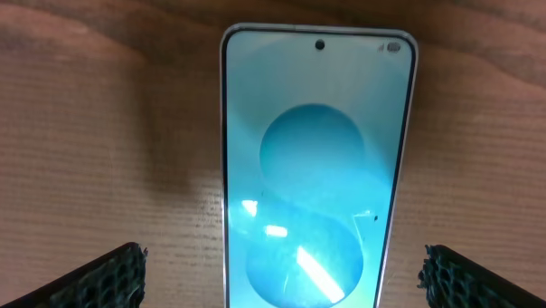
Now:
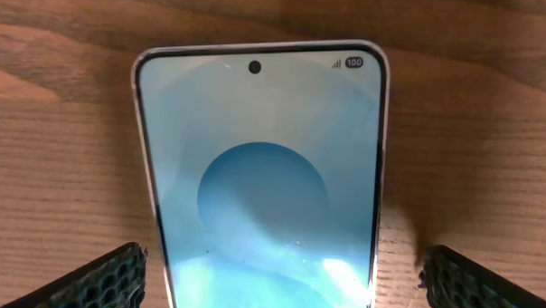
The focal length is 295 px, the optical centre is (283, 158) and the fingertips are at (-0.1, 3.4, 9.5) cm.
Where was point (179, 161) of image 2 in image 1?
[250, 116]
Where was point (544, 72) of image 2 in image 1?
[522, 66]
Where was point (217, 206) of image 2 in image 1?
[276, 154]
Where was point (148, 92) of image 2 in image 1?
[231, 59]
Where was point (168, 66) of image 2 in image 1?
[250, 39]
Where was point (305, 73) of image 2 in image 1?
[356, 53]
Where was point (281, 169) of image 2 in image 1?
[330, 127]
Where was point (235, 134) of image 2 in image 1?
[297, 97]
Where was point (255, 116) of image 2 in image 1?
[315, 83]
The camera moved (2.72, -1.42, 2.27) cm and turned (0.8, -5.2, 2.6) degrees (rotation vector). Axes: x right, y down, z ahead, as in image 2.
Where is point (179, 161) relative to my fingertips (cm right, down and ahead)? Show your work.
In image 1: (250, 116)
Lens distortion: small
Corrected for the turn = (250, 116) rotated by (-0.8, 5.2, -2.6) degrees = (275, 121)
Parallax in x = 275 − 179 = 96 px
Pixels from centre = 275 − 283 = -8 px
Depth = (focal length × move right − pixels from centre × move ahead) / parallax = (295 × 2.72 − (-8) × 2.27) / 96 = (802.4 − (-18.16)) / 96 = 820.56 / 96 = 8.5 cm
Right of the camera = (x − centre x) × depth / focal length = (179 − 283) × 8.5 / 295 = -3.0 cm
Down from the camera = (y − centre y) × depth / focal length = (161 − 158) × 8.5 / 295 = 0.1 cm
From the fingertips = (right, down, depth) − fingertips = (-3.0, 0.1, 8.5) − (-0.1, 3.4, 9.5) = (-2.9, -3.3, -1.0) cm
Between the fingers? no
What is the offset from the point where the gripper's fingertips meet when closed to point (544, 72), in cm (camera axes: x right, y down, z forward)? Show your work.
In image 1: (522, 66)
Lens distortion: small
Corrected for the turn = (522, 66) rotated by (-0.8, 5.2, -2.6) degrees = (564, 51)
Parallax in y = 51 − 72 = -21 px
Pixels from centre = 51 − 158 = -107 px
Depth = (focal length × move down − pixels from centre × move ahead) / parallax = (295 × (-1.42) − (-107) × 2.27) / (-21) = (-418.9 − (-242.89)) / (-21) = -176.01 / (-21) = 8.4 cm
Right of the camera = (x − centre x) × depth / focal length = (544 − 283) × 8.4 / 295 = 7.4 cm
Down from the camera = (y − centre y) × depth / focal length = (72 − 158) × 8.4 / 295 = -2.4 cm
From the fingertips = (right, down, depth) − fingertips = (7.4, -2.4, 8.4) − (-0.1, 3.4, 9.5) = (7.5, -5.8, -1.1) cm
Between the fingers? no
